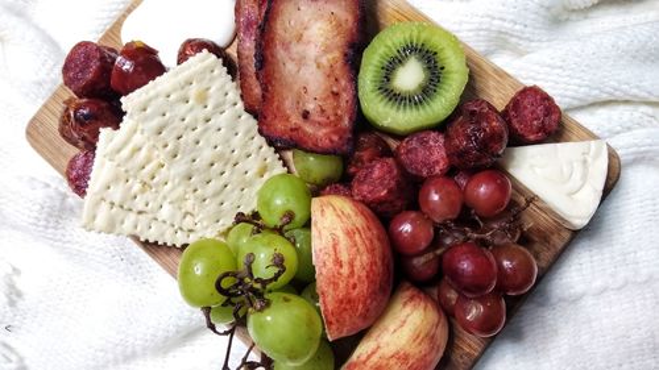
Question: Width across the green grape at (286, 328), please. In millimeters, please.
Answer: 26 mm

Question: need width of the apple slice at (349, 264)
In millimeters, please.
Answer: 30 mm

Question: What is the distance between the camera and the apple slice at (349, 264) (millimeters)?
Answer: 519 mm

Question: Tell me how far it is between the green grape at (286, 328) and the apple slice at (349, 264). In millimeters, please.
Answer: 37 mm

